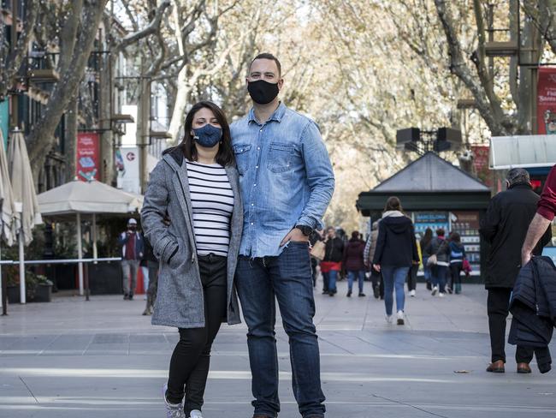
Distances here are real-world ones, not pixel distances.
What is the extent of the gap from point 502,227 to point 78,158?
91.4ft

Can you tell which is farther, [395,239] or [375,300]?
[375,300]

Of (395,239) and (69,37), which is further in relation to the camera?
(69,37)

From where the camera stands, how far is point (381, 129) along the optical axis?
57.3 meters

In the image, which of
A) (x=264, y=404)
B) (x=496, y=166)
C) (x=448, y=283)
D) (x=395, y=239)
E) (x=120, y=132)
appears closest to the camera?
(x=264, y=404)

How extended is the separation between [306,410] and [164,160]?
1.49 meters

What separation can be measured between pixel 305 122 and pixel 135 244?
67.1ft

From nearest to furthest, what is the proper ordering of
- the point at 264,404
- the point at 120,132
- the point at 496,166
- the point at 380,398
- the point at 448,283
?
the point at 264,404, the point at 380,398, the point at 496,166, the point at 448,283, the point at 120,132

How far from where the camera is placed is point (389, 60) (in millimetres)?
49094

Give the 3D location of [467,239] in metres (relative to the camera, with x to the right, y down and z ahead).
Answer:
(5.12, 0.82, 35.75)

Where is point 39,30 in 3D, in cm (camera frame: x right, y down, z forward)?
(-566, -424, 3141)

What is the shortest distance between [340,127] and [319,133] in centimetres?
6763

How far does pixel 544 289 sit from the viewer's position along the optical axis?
784 centimetres

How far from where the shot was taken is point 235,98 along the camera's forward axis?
4875 centimetres

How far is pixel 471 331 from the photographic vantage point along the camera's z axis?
624 inches

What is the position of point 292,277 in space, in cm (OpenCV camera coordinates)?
(7, 35, 682)

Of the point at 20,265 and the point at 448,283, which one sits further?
the point at 448,283

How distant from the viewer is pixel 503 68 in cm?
4425

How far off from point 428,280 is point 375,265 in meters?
15.2

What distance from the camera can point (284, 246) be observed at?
6801mm

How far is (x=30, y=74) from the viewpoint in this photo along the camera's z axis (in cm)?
2683

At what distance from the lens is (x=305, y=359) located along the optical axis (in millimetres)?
6805

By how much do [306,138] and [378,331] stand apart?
907 centimetres
